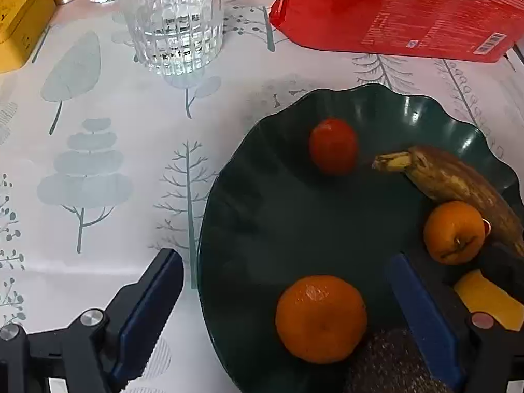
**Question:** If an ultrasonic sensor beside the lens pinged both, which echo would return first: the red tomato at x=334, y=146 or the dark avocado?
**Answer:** The dark avocado.

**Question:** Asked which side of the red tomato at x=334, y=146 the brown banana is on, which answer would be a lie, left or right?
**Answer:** Left.

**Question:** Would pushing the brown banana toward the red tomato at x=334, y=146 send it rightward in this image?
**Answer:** No.

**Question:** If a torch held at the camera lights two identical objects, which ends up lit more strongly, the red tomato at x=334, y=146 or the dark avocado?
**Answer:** The dark avocado.

